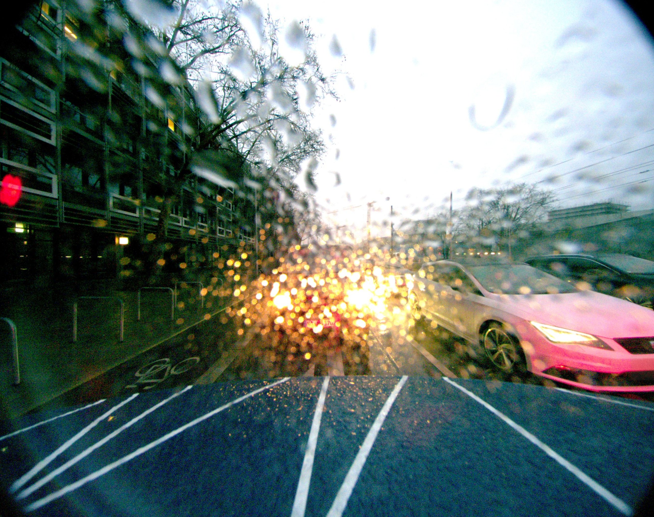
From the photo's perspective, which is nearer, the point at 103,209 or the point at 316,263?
the point at 316,263

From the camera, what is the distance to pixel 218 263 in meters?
31.4

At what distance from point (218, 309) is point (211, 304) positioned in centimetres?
108

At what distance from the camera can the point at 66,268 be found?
15.9 metres

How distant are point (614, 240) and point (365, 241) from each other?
3861 cm

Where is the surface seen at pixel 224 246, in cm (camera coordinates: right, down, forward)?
(-1391, -196, 3090)

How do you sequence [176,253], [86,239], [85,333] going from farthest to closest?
[176,253] > [86,239] > [85,333]

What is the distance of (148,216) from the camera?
16.8 m

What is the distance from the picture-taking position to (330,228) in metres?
63.5

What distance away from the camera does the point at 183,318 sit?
6621 millimetres

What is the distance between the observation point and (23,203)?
34.7 ft

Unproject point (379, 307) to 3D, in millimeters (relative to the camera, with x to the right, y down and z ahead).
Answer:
(2201, 1987, 9792)

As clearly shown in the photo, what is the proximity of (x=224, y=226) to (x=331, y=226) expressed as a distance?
112 feet

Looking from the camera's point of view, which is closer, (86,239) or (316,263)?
(316,263)

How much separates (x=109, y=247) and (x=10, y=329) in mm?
12915

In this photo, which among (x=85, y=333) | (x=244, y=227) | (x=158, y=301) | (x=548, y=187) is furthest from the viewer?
(x=548, y=187)

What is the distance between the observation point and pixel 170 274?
21.4 meters

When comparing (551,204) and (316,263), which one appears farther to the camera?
(551,204)

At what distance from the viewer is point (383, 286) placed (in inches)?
385

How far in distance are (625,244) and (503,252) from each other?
1363 inches

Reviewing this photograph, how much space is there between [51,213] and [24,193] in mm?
2171

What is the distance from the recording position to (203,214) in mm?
27286

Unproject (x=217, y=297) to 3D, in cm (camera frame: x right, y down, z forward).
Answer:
(-494, 163, 1026)
